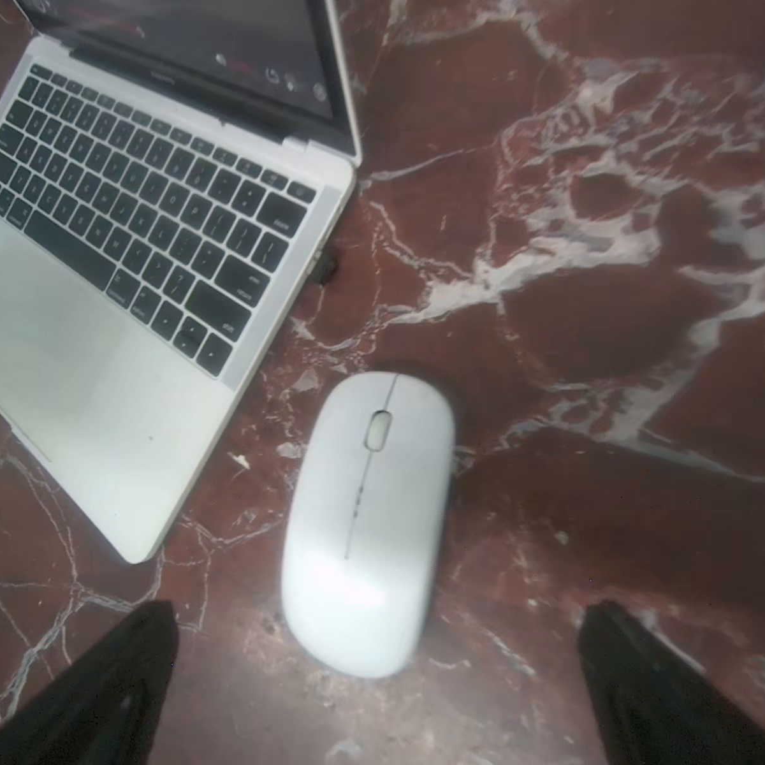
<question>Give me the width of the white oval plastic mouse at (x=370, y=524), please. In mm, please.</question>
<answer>60 mm.</answer>
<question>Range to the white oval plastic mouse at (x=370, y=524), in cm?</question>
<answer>16.0 cm.</answer>
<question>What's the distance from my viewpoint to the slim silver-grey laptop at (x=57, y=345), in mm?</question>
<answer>256 mm.</answer>
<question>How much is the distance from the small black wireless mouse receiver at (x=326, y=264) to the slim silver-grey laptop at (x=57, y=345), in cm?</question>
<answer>17.7 cm.</answer>
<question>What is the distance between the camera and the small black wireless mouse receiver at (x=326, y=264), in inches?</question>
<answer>8.0 in.</answer>
